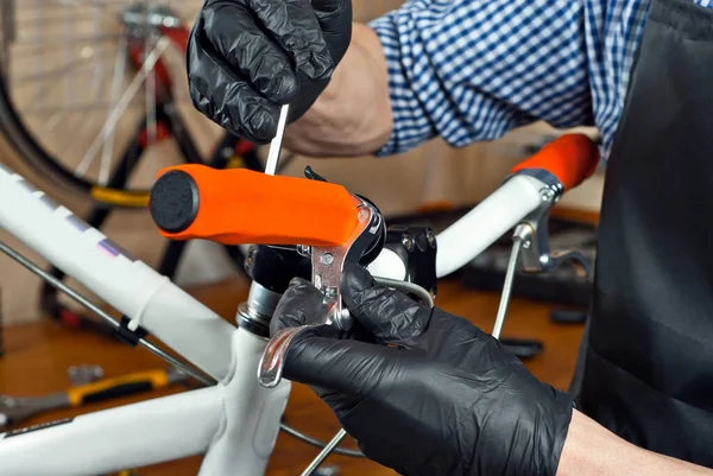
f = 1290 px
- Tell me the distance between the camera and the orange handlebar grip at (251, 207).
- 0.554 m
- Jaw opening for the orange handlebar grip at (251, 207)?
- 0.031 m
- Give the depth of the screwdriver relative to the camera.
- 0.657 m
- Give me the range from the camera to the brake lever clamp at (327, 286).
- 0.633 m
